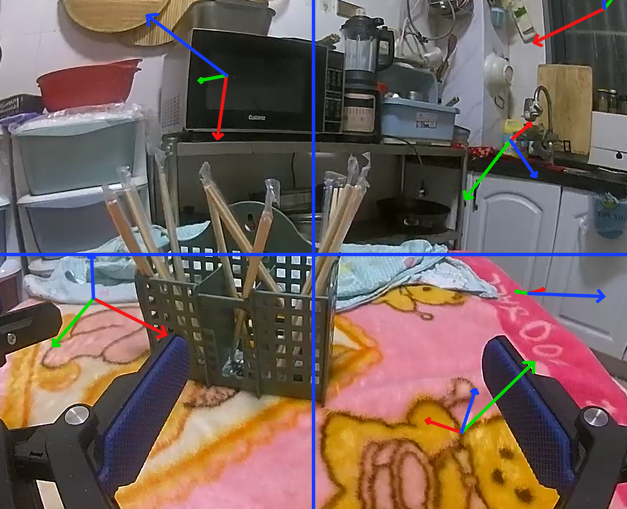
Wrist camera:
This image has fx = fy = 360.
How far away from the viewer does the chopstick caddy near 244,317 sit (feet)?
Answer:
1 foot
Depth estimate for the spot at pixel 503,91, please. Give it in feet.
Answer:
5 feet
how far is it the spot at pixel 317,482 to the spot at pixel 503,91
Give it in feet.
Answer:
6 feet
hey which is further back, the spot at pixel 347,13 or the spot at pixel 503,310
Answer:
The spot at pixel 347,13
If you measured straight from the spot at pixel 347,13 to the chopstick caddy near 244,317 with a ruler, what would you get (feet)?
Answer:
5 feet
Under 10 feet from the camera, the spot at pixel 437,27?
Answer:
Yes
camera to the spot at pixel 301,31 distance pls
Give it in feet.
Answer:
4 feet
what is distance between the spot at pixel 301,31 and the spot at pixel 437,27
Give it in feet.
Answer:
3 feet
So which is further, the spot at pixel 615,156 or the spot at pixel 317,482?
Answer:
The spot at pixel 615,156
